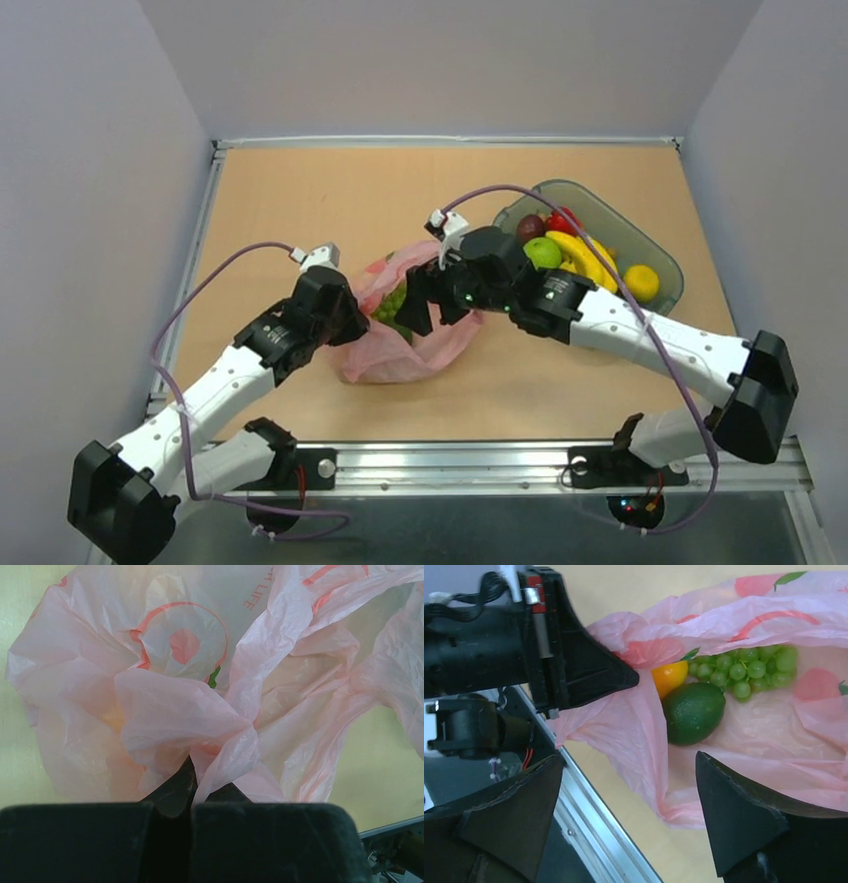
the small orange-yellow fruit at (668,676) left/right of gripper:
right
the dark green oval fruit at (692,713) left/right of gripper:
right
